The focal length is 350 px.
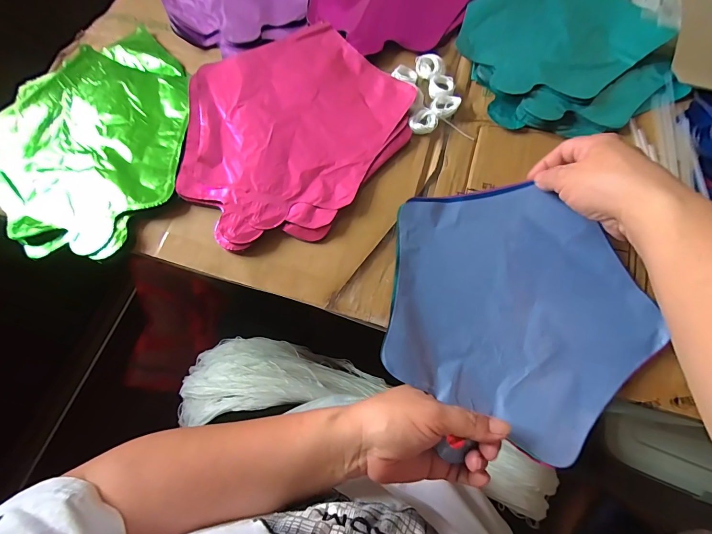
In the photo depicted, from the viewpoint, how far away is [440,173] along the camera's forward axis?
366 mm

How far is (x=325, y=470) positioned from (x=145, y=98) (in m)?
0.441

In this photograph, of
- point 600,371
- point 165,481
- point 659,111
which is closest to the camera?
point 165,481

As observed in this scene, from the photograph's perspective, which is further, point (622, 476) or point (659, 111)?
point (622, 476)

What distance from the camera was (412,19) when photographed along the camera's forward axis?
43.9 cm

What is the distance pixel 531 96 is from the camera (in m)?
0.381

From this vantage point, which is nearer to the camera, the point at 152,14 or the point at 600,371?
the point at 600,371

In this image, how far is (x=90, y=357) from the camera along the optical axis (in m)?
1.060

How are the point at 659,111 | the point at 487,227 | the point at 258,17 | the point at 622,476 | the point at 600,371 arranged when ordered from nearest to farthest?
the point at 600,371
the point at 487,227
the point at 659,111
the point at 258,17
the point at 622,476

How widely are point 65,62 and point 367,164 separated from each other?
0.415 m

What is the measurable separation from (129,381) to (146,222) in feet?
1.594

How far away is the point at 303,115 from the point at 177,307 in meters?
0.539

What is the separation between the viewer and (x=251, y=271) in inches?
13.10

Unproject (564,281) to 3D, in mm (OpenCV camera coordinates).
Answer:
(187, 13, 316)

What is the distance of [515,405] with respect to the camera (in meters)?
0.281

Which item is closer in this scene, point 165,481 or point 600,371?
point 165,481

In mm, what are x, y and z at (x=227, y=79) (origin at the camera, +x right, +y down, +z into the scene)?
(-148, -216, 405)

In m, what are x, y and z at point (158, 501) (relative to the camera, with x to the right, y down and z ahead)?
(-0.128, 0.152, 0.228)

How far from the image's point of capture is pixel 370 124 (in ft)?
1.235

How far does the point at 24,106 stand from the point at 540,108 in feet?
1.911

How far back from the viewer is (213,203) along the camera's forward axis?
35.2 cm

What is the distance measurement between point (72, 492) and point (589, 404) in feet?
1.213

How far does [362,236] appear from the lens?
0.341 m
